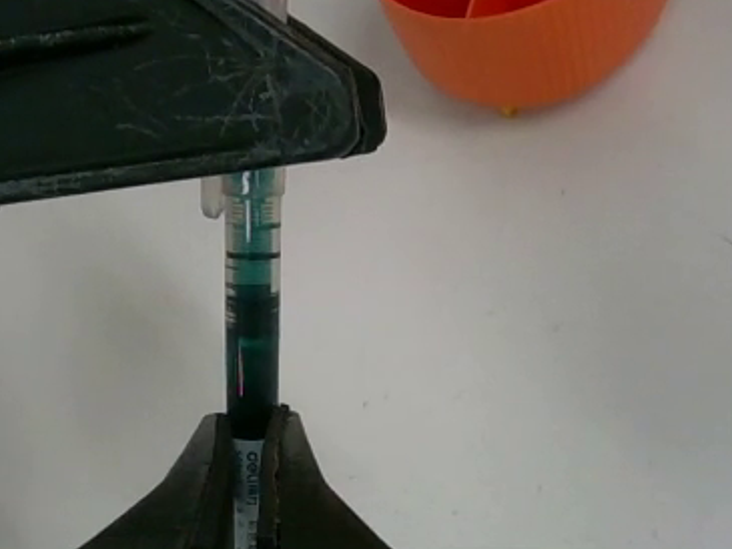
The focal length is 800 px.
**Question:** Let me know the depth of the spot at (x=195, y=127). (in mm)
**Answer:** 127

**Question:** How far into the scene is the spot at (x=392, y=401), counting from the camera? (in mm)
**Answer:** 414

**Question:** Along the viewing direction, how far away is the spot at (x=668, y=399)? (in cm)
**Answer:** 37.1

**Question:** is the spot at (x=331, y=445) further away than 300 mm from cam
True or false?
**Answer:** True

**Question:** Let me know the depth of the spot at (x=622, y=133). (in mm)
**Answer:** 432

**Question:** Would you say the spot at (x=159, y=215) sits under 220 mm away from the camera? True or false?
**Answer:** False

